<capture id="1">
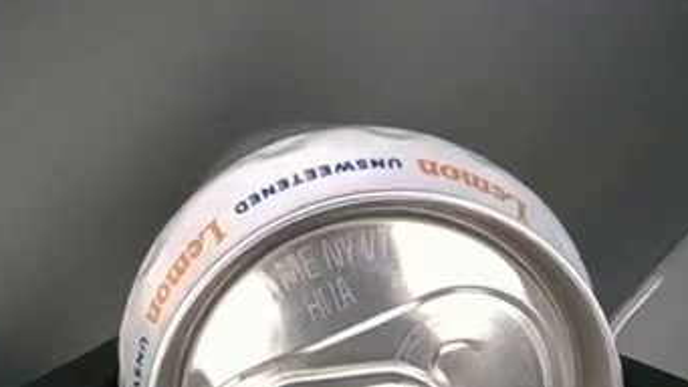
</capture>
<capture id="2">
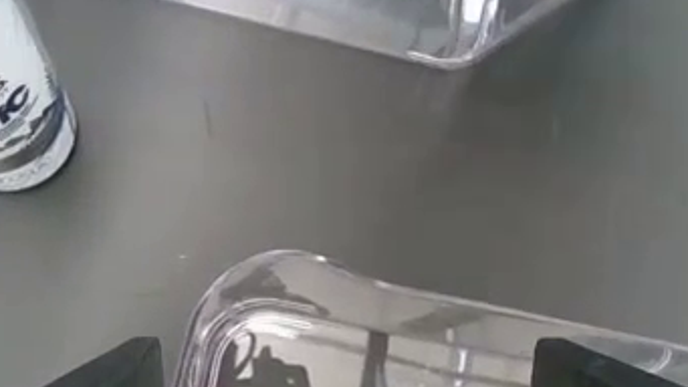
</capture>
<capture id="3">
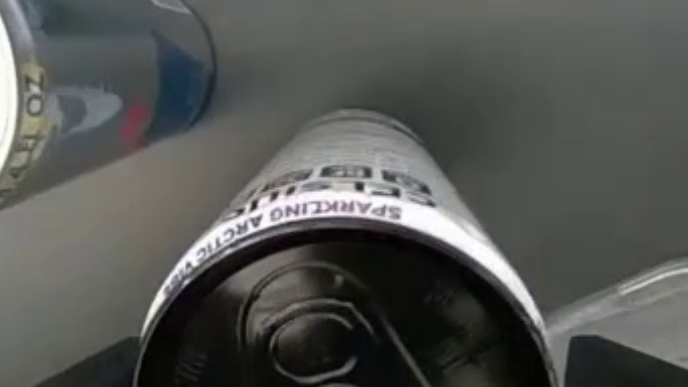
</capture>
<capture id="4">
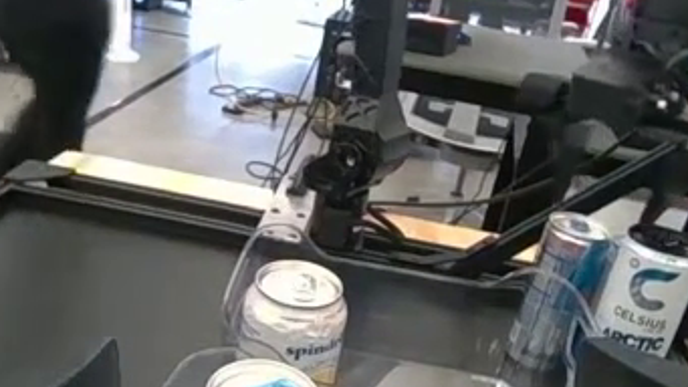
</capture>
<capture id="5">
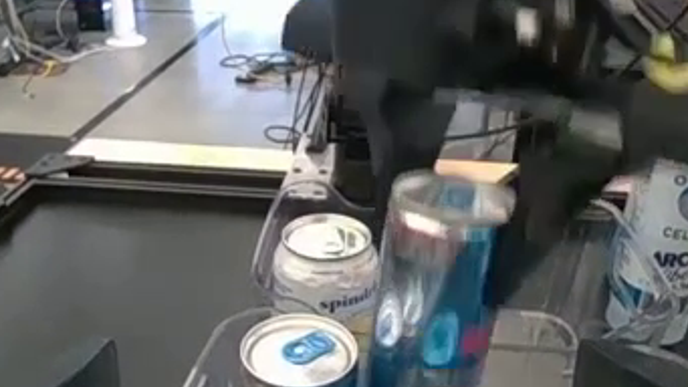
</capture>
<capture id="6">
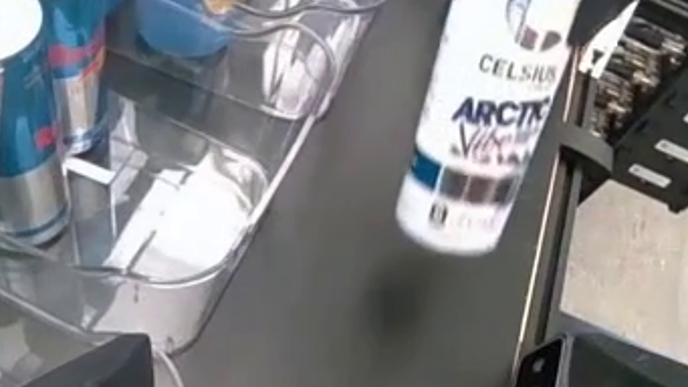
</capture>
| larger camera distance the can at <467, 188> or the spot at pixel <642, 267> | The spot at pixel <642, 267>. |
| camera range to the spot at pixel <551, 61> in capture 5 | 223 millimetres. |
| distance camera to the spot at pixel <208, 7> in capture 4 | 5427 millimetres. |
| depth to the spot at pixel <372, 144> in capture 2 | 322 millimetres. |
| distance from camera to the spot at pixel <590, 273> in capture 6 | 1446 millimetres. |
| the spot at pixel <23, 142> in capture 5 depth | 3289 millimetres. |
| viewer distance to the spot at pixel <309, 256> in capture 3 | 78 millimetres. |
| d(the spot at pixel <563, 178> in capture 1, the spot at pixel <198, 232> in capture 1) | 145 millimetres. |
